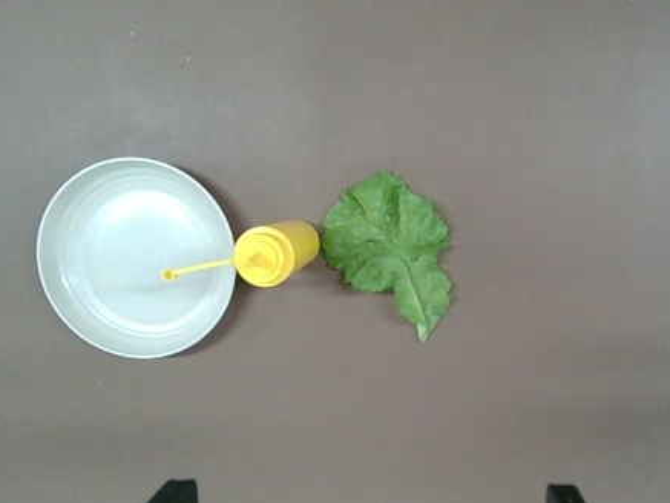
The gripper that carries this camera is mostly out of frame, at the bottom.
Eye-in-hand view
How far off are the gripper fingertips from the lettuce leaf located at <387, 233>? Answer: around 437 millimetres
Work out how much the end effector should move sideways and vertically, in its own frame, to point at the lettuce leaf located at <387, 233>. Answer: left by 14 millimetres; up by 57 millimetres
